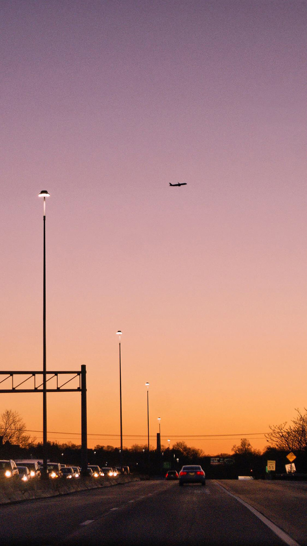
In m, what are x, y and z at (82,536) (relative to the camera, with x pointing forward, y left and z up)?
(12.30, 1.26, -4.66)

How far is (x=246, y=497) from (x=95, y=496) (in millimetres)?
6721

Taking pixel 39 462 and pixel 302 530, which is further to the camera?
pixel 39 462

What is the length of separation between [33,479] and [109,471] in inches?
1802

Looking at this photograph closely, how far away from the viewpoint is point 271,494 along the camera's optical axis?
99.0 ft

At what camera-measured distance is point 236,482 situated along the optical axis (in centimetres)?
5547

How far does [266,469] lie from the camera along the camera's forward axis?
245 feet

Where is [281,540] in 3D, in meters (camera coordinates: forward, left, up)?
(11.75, -2.17, -4.52)

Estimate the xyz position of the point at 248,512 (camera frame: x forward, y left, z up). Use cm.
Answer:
(1880, -256, -646)

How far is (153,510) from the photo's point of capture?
19.3m

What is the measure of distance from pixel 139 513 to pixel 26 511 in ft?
11.2

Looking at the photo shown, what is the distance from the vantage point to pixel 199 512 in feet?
61.1

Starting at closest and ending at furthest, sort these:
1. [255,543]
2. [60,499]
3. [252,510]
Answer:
[255,543] < [252,510] < [60,499]

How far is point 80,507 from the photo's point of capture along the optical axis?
20703 mm

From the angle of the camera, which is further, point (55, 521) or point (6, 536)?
point (55, 521)

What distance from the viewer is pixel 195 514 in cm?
1797

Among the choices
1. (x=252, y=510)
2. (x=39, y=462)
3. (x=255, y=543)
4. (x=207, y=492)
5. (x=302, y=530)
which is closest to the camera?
(x=255, y=543)

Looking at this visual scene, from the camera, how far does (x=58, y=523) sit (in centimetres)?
1494

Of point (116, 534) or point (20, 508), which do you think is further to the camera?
point (20, 508)

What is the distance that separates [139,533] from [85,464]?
38148mm

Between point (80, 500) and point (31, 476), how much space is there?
21450mm

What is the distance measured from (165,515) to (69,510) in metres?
3.19

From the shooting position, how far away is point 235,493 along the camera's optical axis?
3111 cm
